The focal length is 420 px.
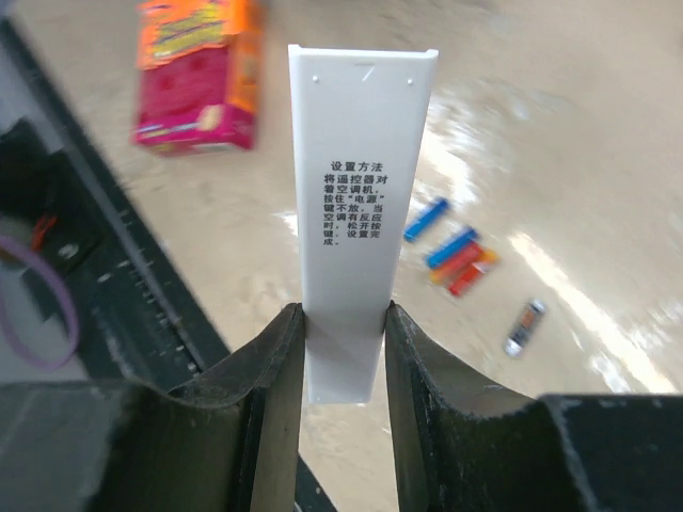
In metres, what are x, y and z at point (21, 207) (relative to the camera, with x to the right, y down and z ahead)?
(-0.340, -0.057, 0.430)

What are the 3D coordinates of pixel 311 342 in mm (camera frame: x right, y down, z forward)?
(-14, 28, 149)

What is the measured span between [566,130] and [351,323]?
0.248 metres

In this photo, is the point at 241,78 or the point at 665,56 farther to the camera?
the point at 241,78

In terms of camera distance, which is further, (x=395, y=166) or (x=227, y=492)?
(x=395, y=166)

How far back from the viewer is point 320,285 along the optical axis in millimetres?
125

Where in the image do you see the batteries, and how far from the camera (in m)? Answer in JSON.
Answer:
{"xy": [455, 259], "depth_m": 0.310}

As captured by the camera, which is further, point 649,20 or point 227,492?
point 649,20

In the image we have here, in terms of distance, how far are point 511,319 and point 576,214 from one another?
0.282 feet

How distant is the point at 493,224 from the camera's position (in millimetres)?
310

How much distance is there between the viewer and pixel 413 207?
33.1 cm

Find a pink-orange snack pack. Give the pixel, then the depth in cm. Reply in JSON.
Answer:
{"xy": [197, 69], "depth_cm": 36.2}

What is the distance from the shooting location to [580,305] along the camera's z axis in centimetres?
28.6

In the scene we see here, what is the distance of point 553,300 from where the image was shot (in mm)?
293

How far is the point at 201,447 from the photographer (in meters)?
0.049

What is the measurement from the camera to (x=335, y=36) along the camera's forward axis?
14.40 inches

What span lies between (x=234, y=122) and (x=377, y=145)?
0.296 m

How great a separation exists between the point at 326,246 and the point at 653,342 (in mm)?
263

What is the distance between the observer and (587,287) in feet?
0.938
